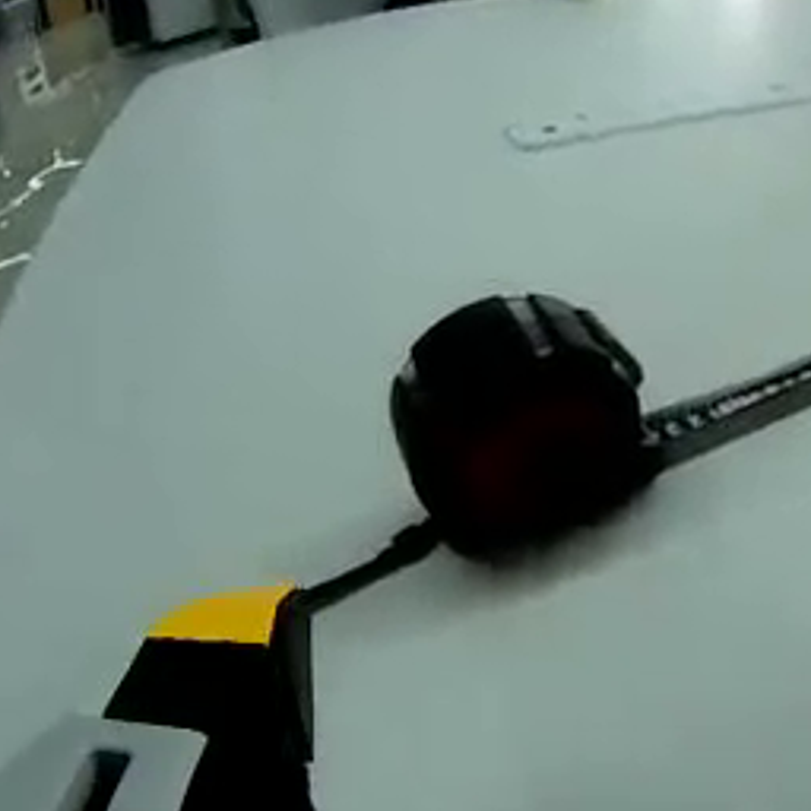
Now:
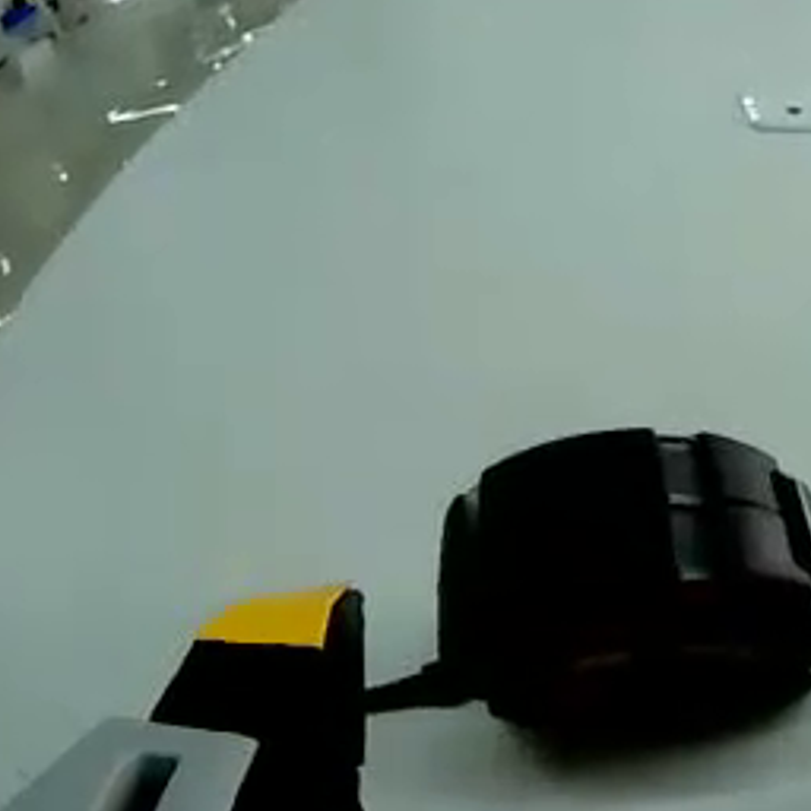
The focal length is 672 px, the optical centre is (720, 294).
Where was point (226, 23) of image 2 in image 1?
[4, 176]
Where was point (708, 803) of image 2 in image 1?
[610, 566]
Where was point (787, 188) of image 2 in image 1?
[556, 184]
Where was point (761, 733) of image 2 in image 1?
[631, 514]
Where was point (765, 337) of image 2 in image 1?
[562, 283]
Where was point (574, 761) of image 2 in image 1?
[512, 567]
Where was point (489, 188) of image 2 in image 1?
[331, 235]
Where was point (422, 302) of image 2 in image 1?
[309, 322]
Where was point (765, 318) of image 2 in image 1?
[559, 272]
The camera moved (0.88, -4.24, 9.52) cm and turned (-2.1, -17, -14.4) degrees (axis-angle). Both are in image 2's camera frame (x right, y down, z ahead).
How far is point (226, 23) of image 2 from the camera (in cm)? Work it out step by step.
Same point in image 1: (4, 176)
Lens distortion: too large to triangulate
Depth ≈ 262.8 cm
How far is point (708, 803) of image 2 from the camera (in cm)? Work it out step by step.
Same point in image 1: (610, 566)
Lens distortion: too large to triangulate
Depth ≈ 12.9 cm
